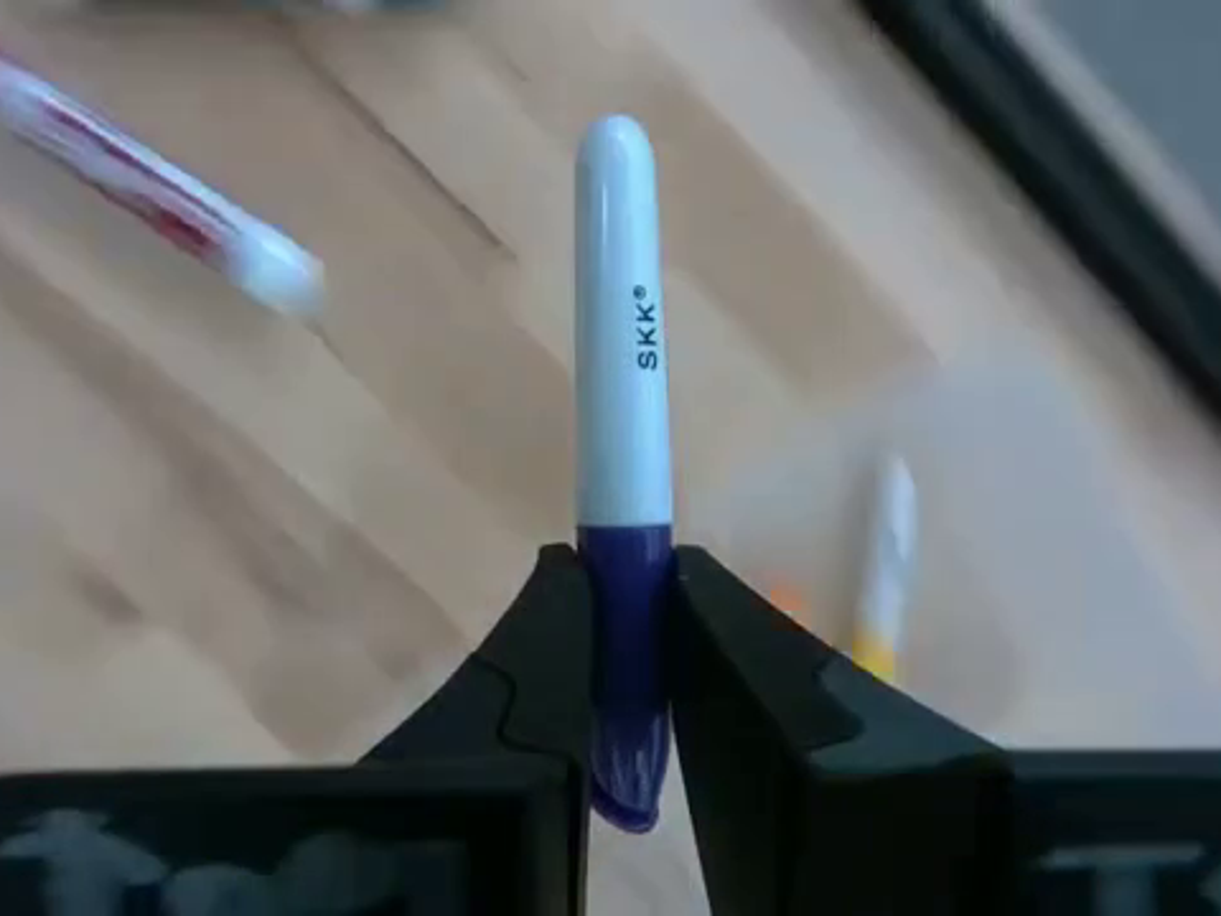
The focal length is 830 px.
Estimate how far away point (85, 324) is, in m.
0.227
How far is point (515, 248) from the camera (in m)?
0.238
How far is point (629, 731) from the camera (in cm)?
9.4
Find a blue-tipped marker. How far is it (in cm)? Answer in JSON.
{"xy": [621, 354], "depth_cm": 9.9}
